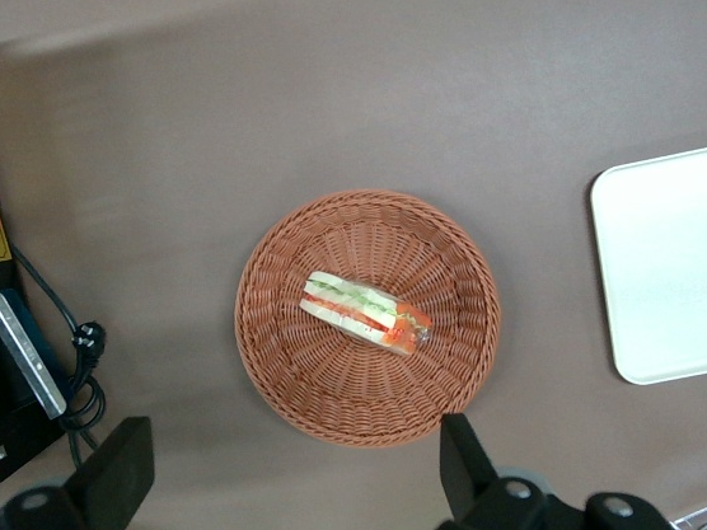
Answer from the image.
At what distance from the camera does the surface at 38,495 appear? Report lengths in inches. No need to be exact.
4 inches
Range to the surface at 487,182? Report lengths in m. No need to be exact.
0.57 metres
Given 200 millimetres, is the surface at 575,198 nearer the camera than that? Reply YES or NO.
NO
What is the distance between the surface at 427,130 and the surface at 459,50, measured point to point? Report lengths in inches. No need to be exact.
4 inches
